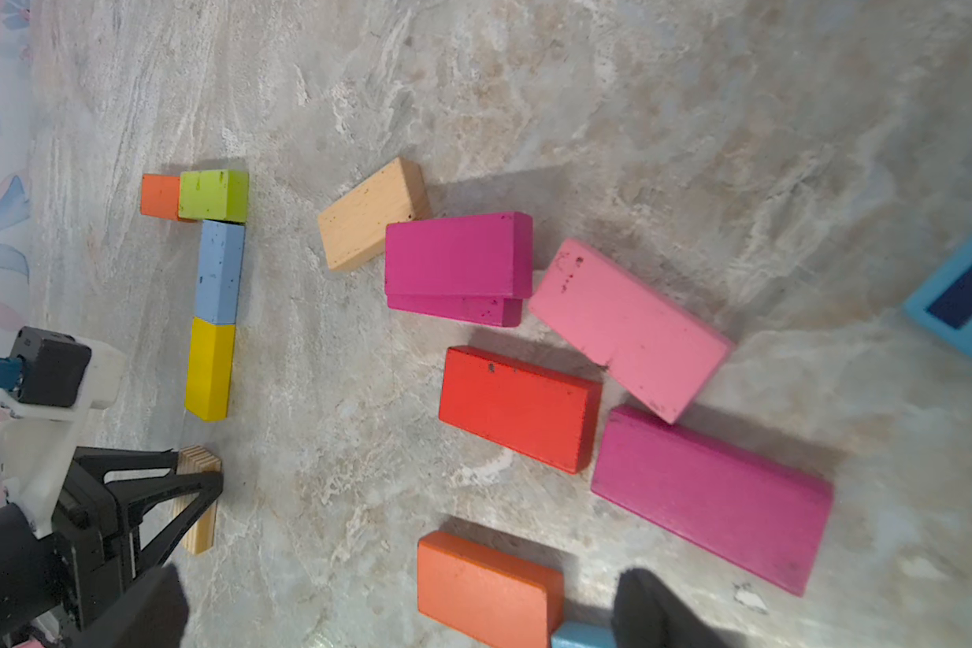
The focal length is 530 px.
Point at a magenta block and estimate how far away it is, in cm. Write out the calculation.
Location: (748, 508)
Endpoints: (692, 542), (728, 445)
Size in the image = sqrt((728 - 692)^2 + (542 - 445)^2) = 103 px
True size ≈ 3.0 cm
Distance from the camera = focal length * true size / size in the image = 530 * 3.0 / 103 = 15.4 cm
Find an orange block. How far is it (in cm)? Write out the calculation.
Location: (496, 597)
Endpoints: (417, 575), (560, 624)
Size in the image = sqrt((560 - 417)^2 + (624 - 575)^2) = 151 px
True size ≈ 6.1 cm
Distance from the camera = focal length * true size / size in the image = 530 * 6.1 / 151 = 21.4 cm
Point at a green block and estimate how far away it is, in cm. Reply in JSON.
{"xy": [213, 193], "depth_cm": 34.0}
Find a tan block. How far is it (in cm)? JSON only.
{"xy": [391, 200], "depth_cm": 24.3}
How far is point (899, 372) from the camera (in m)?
0.144
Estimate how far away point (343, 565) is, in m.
0.282
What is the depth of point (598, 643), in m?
0.184
